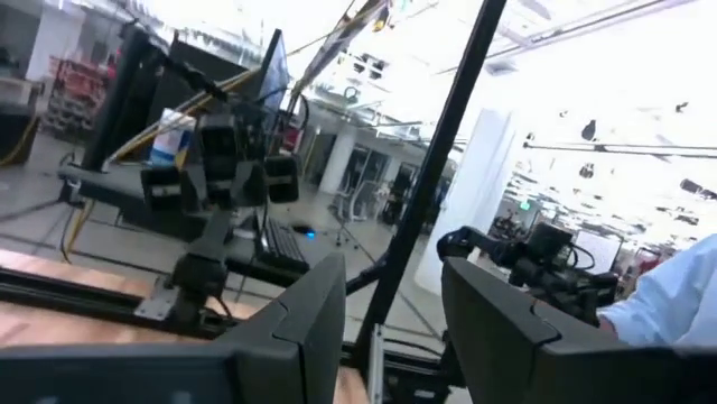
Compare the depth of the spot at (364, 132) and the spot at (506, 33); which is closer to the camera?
spot at (506, 33)

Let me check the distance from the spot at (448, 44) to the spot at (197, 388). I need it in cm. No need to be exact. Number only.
524

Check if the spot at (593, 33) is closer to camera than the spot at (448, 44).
Yes.

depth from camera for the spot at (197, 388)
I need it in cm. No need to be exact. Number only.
4

